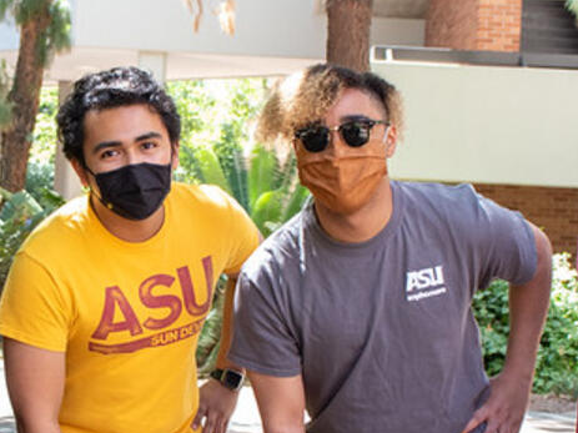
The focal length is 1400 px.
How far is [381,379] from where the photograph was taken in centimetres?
331

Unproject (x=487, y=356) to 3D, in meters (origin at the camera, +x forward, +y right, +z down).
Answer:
(12.51, 1.74, 1.24)

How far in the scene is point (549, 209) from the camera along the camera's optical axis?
1862 centimetres

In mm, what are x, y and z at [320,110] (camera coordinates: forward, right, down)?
(3326, 72, -250)

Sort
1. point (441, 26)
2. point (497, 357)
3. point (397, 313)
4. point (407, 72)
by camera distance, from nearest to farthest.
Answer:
1. point (397, 313)
2. point (497, 357)
3. point (407, 72)
4. point (441, 26)

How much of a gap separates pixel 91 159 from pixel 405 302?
83cm

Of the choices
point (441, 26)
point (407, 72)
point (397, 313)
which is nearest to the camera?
point (397, 313)

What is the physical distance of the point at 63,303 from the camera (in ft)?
10.7

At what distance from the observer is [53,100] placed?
138ft

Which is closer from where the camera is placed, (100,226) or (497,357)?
(100,226)

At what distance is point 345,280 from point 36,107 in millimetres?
14645

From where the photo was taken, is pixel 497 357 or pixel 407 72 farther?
pixel 407 72

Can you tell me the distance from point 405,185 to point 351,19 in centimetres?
941

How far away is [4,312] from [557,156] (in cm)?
1471

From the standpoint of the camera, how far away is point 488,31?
18558 millimetres

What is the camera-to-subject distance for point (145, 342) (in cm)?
342

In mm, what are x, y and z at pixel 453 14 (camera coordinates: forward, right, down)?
(19974, 2290, -2827)

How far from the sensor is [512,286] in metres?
3.72

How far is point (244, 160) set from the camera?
14.5 meters

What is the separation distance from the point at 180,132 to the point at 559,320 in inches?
385

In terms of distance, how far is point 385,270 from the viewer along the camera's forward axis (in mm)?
3318

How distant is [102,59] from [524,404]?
777 inches

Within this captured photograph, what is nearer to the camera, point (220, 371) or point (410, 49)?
point (220, 371)
